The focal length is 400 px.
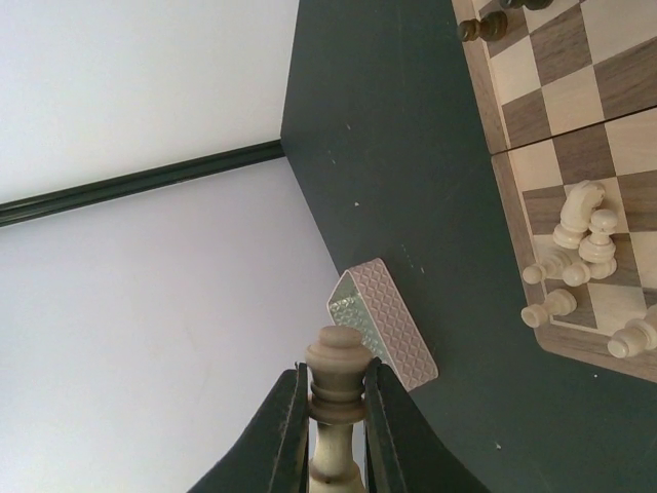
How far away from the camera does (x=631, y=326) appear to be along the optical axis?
0.619 ft

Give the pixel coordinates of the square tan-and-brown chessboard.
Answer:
[576, 98]

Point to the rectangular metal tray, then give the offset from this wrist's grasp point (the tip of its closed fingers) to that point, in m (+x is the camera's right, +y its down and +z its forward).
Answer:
(384,324), offset (0.073, 0.063, 0.410)

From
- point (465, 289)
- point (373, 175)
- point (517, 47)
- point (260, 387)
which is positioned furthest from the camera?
point (260, 387)

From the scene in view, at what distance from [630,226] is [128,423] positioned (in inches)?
28.39

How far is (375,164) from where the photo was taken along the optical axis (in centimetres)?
48.3

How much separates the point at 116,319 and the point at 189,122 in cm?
37.6

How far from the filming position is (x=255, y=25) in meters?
0.593

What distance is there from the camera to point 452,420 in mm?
499

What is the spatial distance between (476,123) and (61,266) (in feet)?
2.423

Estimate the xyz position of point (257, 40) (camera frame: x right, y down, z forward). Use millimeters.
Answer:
(-104, -321, 619)

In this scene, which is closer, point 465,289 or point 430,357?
point 465,289

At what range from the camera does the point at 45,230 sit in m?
0.743

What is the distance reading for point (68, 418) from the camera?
2.101 ft

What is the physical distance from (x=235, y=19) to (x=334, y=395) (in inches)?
24.12

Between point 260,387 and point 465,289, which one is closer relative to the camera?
point 465,289

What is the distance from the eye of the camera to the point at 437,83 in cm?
33.8

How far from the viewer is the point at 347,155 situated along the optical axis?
0.547 m

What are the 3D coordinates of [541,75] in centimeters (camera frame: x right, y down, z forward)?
(12.1, -9.6, 22.2)

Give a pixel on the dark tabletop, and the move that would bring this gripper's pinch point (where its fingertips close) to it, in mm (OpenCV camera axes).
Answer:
[410, 153], offset (84, -129, 313)
